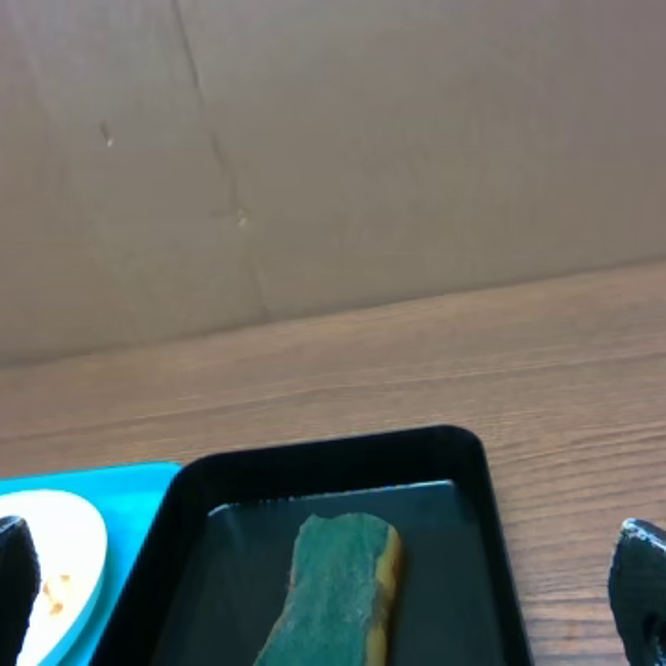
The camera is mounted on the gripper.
[request] Once the photo is flipped left to right, which side of the frame holds the black tray located at (200, 602), right or left?
[reply] right
[request] If a hook dragged the black tray located at (200, 602) horizontally until it reached the nearer side edge of the picture, would it move left or right?
[reply] left
